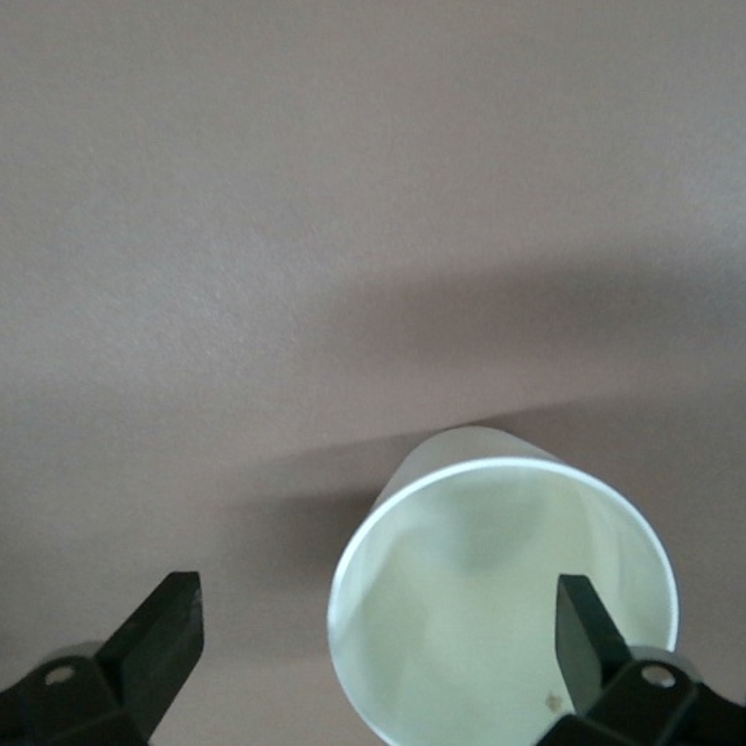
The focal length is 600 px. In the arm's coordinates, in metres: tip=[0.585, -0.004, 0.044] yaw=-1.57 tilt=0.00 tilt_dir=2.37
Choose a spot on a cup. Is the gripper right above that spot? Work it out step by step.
Cup: pixel (476, 659)
Going straight down, the gripper lands at: (379, 602)
Error right in the image ≈ 0.027 m
Error up in the image ≈ -0.020 m
Image right, in the arm's axes = (cos(yaw), sin(yaw)) = (cos(-1.57), sin(-1.57)) = (0.001, -1.000)
Image up, in the arm's axes = (-sin(yaw), cos(yaw)) = (1.000, 0.001)
Move = error right · image right + error up · image up = 0.027 · (0.001, -1.000) + (-0.020) · (1.000, 0.001) = (-0.020, -0.027) m
Goal = tip + move = (0.585, -0.004) + (-0.020, -0.027) = (0.565, -0.031) m
Length of the move = √((-0.020)² + (-0.027)²) = 0.034 m
Lined up (within 0.02 m)? 0.034 ≥ 0.02, so no
